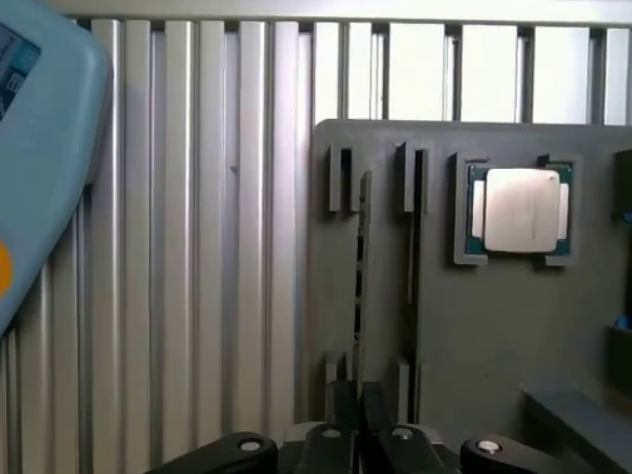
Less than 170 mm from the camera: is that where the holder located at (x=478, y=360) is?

no

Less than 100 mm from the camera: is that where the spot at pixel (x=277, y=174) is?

no

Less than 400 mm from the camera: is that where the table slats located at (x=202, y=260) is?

yes

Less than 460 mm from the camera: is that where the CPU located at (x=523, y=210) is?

yes

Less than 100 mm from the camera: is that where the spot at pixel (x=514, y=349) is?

no

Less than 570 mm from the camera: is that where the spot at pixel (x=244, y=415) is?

yes

